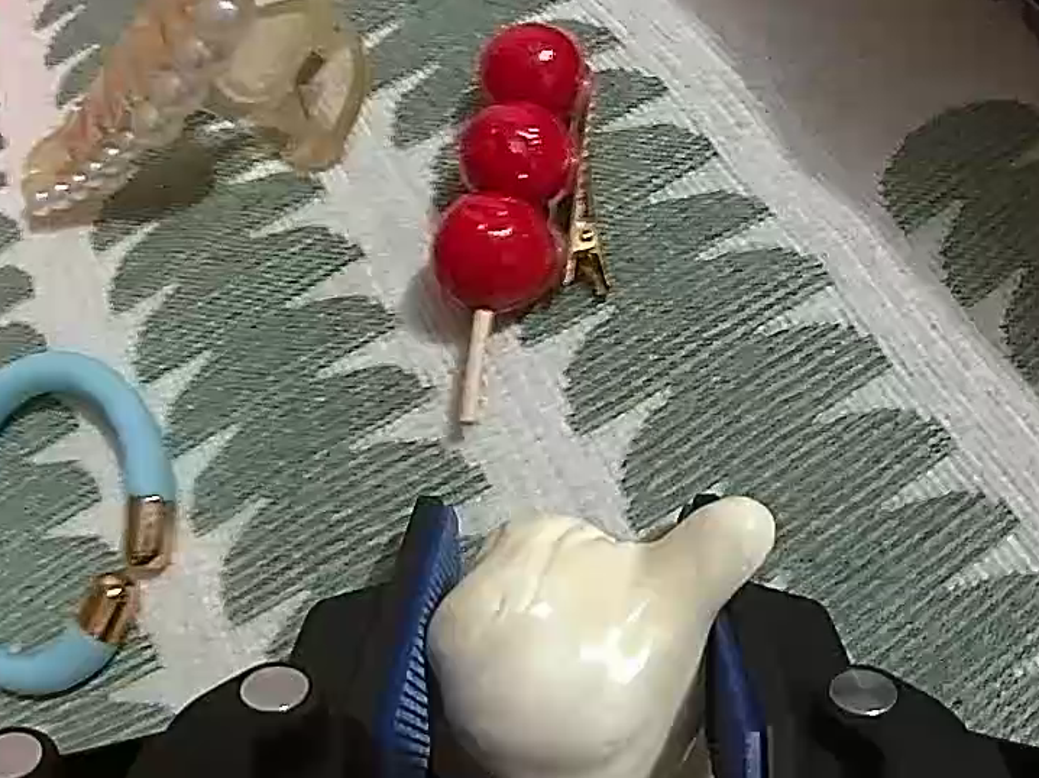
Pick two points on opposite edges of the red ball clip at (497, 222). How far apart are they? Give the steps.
Physical size: about 1.8 cm
Endpoints: (444, 216), (554, 230)
Apparent size = sqrt((554 - 444)^2 + (230 - 216)^2) = 111 px
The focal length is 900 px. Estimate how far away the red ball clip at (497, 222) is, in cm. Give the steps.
Distance from the camera = focal length * physical size / apparent size = 900 * 1.8 / 111 = 14.6 cm
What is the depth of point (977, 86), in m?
0.159
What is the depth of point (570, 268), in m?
0.141
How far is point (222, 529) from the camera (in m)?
0.136
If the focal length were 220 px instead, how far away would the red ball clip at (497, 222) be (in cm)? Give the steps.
Distance from the camera = focal length * physical size / apparent size = 220 * 1.8 / 111 = 3.6 cm
